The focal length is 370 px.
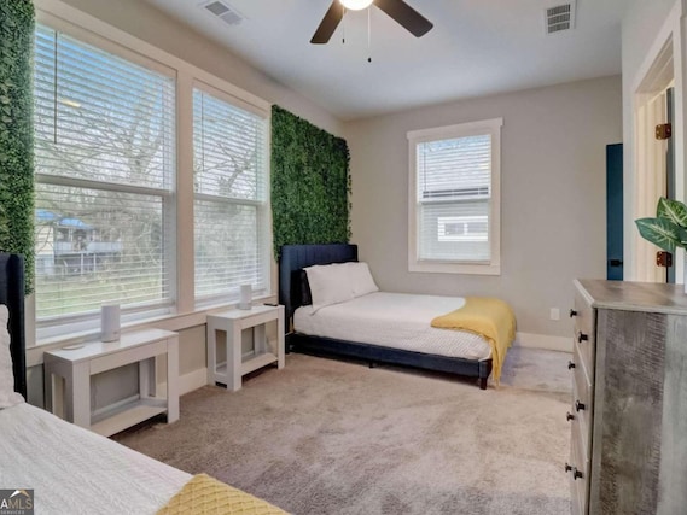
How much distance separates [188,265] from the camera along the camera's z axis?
295 cm

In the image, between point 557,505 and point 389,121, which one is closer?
point 557,505

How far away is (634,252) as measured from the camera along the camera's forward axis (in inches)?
97.9

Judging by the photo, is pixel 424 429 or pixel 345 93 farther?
pixel 345 93

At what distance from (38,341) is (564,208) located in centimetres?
466

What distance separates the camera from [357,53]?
10.8ft

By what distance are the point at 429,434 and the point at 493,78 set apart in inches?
137

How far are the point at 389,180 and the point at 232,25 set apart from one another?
267 cm

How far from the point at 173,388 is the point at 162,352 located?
26 centimetres

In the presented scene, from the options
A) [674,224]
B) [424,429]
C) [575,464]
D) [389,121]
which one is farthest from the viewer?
[389,121]

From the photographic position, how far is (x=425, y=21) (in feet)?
7.33

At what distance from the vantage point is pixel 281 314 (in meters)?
3.46

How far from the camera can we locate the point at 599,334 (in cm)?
101

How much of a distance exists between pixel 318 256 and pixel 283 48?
216 centimetres

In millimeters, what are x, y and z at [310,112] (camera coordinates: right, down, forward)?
(-398, -1765, 4515)

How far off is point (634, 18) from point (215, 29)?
3.01 m

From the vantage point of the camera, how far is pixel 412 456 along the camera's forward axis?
2061mm

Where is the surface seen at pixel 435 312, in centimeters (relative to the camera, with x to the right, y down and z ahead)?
(87, 52, 351)

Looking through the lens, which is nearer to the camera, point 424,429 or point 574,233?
point 424,429

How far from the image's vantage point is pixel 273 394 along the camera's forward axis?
114 inches

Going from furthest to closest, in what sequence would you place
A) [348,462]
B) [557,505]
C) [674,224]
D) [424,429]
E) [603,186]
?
[603,186], [424,429], [348,462], [557,505], [674,224]

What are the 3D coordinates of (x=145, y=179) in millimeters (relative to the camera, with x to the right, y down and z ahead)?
(-1435, -569, 2683)

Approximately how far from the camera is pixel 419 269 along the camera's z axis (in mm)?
4779
